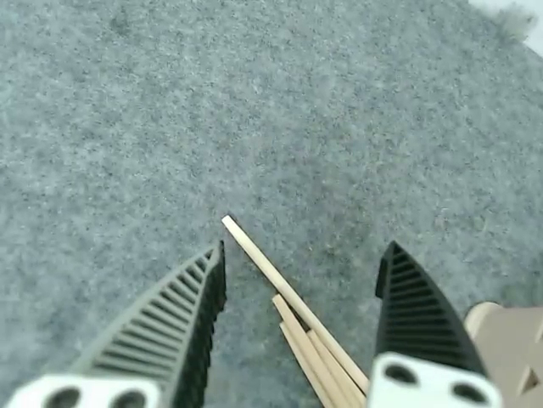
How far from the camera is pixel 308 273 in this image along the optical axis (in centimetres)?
19.0

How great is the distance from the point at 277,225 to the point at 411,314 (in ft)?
0.339

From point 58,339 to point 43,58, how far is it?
12.0 centimetres

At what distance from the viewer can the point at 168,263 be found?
0.168 m

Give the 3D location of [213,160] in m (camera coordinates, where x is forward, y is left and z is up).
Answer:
(0.188, 0.025, 0.020)

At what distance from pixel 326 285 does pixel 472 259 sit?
0.102 meters

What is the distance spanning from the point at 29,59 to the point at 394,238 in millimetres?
200

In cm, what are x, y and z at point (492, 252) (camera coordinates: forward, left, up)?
(23.9, -14.1, -3.2)

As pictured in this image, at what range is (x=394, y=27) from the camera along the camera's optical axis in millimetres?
260

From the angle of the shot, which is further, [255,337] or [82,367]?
[255,337]

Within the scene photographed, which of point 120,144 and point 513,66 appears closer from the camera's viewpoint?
point 120,144

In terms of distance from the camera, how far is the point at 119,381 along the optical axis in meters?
0.073

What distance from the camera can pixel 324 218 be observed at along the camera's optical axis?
202 millimetres

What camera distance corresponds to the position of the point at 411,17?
267 mm

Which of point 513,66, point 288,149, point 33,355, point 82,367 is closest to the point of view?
point 82,367

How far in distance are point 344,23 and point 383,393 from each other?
9.06 inches

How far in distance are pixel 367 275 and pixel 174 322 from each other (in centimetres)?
13.5

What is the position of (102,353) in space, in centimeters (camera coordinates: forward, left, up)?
(8.1, 3.4, -3.2)

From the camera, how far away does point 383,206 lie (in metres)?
0.219

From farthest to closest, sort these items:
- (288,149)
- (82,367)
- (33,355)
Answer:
(288,149), (33,355), (82,367)

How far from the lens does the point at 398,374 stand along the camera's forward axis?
0.248 ft

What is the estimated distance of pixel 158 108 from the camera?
0.185 m

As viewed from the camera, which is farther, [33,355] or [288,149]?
[288,149]
